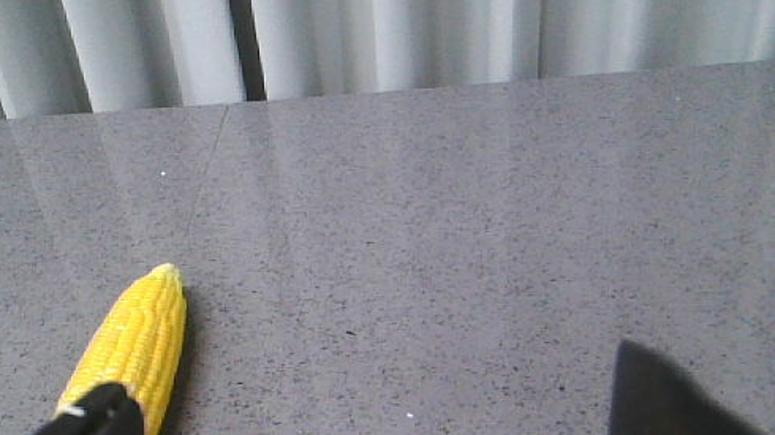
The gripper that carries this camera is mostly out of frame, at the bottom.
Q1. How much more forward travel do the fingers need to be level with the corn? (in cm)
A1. 25.3 cm.

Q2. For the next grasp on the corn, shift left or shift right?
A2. Left.

